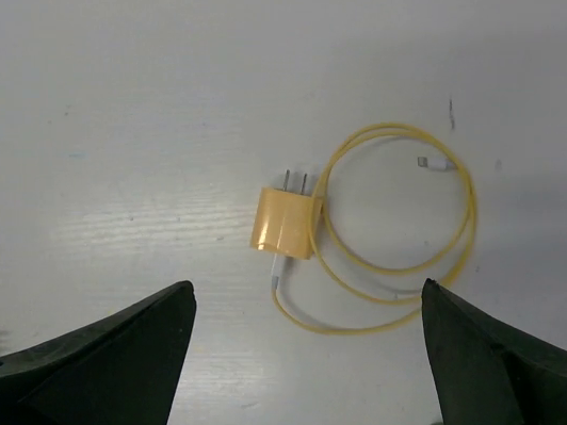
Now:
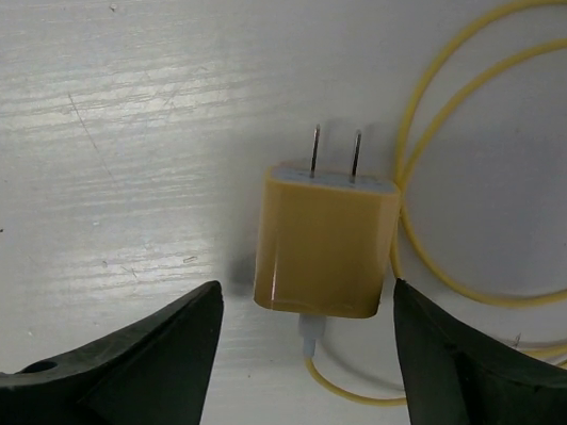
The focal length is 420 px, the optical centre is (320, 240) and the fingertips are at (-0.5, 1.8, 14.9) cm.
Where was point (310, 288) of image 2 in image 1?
[277, 239]
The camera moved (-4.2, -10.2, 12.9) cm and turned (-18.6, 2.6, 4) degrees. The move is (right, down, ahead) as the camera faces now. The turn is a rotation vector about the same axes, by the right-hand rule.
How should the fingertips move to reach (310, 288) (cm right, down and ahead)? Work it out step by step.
In image 1: (277, 239)
Lens distortion: small
Without the rotation = (277, 239) rotated by (18.6, -2.6, -4) degrees = (250, 101)
Parallax in y = 101 - 288 = -187 px
Pixels from centre = 101 - 240 = -139 px
Depth = (focal length · move down - pixels from centre · move ahead) / parallax = (420 · (-10.2) - (-139) · 12.9) / (-187) = (-4284 - (-1793.1)) / (-187) = -2490.9 / (-187) = 13.3 cm
Right of the camera = (x - centre x) · depth / focal length = (310 - 320) · 13.3 / 420 = -0.3 cm
Down from the camera = (y - centre y) · depth / focal length = (288 - 240) · 13.3 / 420 = 1.5 cm
From the fingertips = (right, down, depth) - fingertips = (-0.3, 1.5, 13.3) - (-0.5, 1.8, 14.9) = (0.2, -0.3, -1.6) cm
Would closing now pinch that exact spot? maybe
